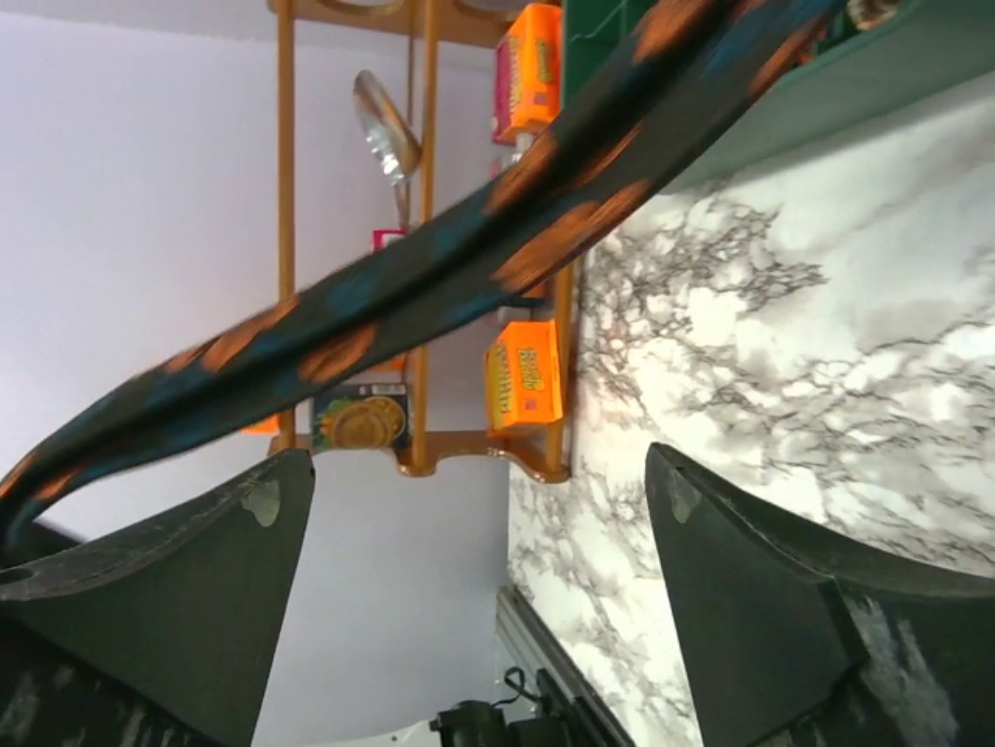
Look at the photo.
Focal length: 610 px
Operator: How far does the hand need to go straight ahead to be even with the green divided tray at [938, 45] in centimetres?
Robot: 13.7
Operator: Do we move right or left to line up with the green divided tray at [938, 45]?
Robot: right
